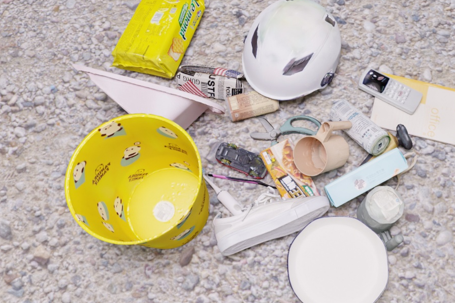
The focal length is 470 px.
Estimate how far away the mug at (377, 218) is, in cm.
96.4
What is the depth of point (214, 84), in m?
1.062
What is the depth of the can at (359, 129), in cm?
103.2
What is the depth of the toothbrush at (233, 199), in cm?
101.1
